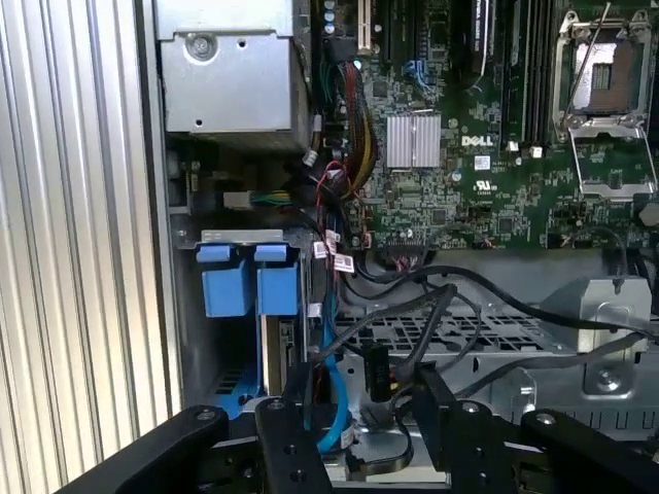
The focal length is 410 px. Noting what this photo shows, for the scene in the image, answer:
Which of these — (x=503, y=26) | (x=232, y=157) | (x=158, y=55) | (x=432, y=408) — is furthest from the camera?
(x=503, y=26)

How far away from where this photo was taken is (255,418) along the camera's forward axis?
0.111 m

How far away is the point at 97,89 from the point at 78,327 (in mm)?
220

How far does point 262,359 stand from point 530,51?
30.6cm

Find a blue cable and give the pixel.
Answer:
[341, 399]

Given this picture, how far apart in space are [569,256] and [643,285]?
93 millimetres

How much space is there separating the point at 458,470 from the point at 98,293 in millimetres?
382

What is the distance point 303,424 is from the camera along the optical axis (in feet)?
0.341

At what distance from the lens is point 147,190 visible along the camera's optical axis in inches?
14.55

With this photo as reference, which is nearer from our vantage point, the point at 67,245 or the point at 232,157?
the point at 232,157

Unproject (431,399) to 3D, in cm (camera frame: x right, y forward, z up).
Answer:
(3.1, 12.4, -4.5)

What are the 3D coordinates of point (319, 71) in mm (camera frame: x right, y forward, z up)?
(-7, 300, 134)

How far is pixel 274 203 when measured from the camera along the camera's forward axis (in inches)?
11.20

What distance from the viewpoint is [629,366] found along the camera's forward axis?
0.287 m

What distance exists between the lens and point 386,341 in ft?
1.033

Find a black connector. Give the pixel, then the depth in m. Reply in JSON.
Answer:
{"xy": [380, 372], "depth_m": 0.169}

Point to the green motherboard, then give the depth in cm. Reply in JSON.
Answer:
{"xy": [463, 175], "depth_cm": 34.5}

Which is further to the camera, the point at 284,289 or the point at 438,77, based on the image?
the point at 438,77

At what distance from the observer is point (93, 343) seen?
386 millimetres

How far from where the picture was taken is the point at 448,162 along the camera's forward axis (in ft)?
1.114
